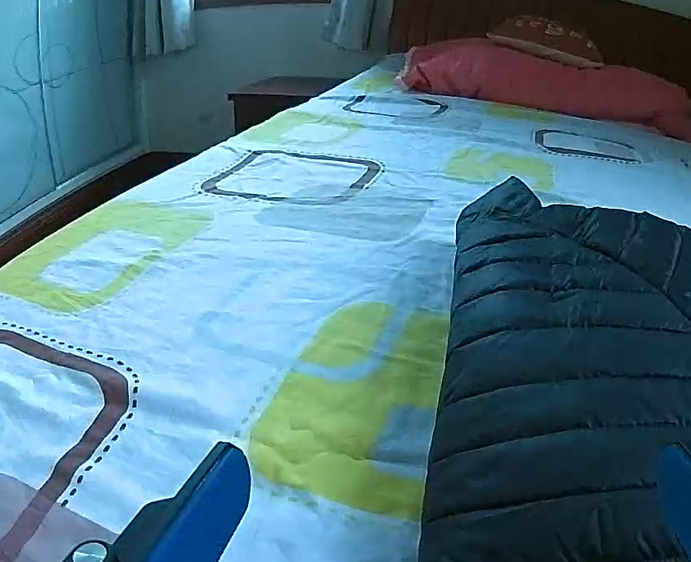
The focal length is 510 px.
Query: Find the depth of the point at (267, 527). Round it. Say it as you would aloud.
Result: twenty-six centimetres
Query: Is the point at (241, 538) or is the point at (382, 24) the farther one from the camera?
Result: the point at (382, 24)
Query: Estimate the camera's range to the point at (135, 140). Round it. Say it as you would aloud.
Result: two hundred forty-one centimetres
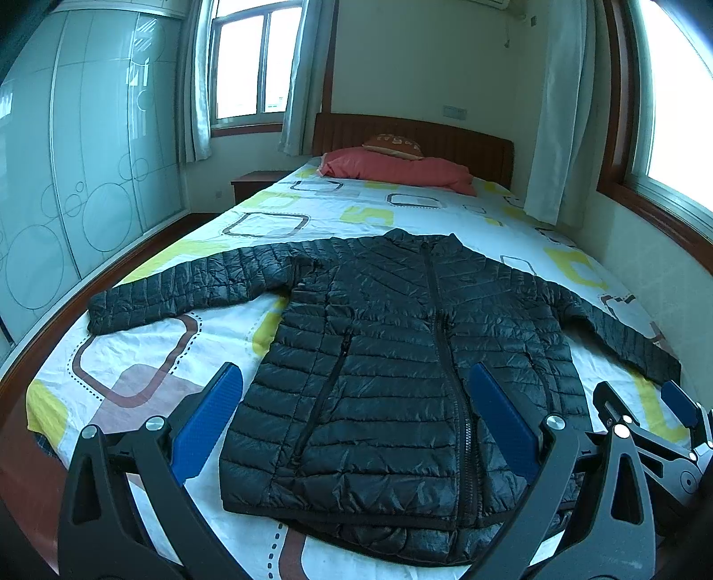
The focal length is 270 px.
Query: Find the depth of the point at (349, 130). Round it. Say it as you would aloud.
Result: one hundred seventy-five centimetres
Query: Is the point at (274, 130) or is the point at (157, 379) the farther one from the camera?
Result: the point at (274, 130)
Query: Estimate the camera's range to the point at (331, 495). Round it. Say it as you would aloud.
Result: twenty centimetres
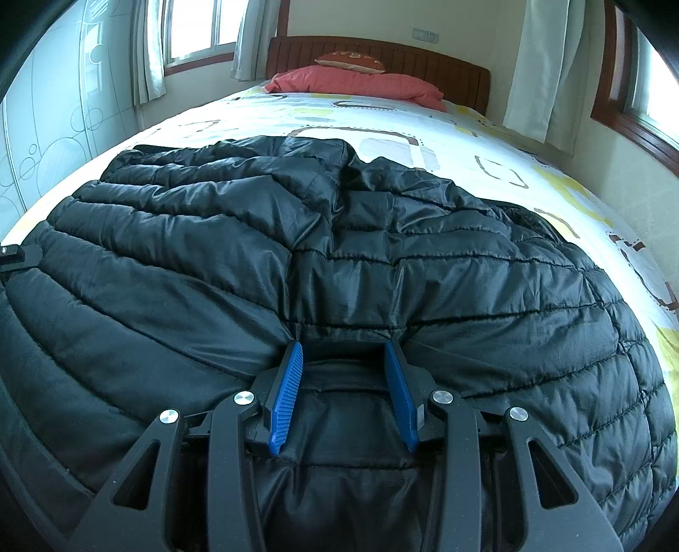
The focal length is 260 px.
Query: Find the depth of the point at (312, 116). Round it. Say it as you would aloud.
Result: fifty-five centimetres
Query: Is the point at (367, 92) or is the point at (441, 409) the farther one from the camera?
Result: the point at (367, 92)
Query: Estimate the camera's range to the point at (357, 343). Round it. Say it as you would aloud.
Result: eleven centimetres
